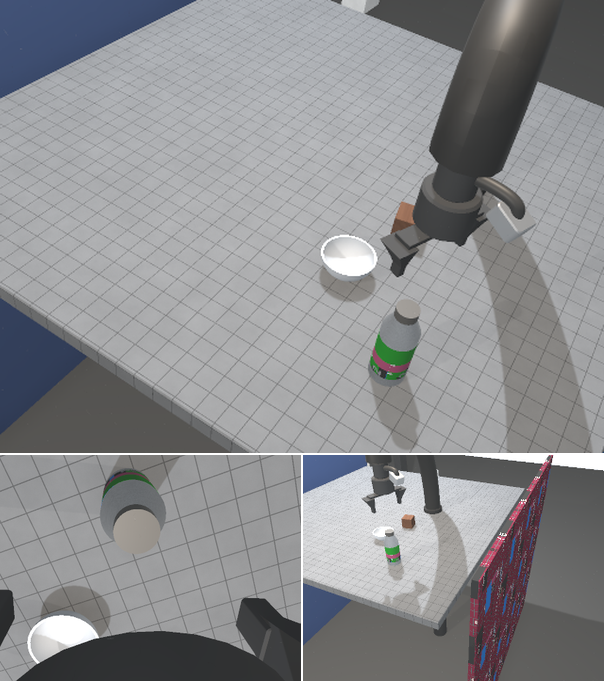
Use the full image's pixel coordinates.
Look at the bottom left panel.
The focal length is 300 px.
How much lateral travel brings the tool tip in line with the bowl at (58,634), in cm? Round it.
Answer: 7 cm to the left to line up with the bowl at (58,634).
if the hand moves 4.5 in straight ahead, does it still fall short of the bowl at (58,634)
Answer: Yep
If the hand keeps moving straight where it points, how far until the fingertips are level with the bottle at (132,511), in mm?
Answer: 81 mm or so.
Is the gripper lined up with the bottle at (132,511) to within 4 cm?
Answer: Yep
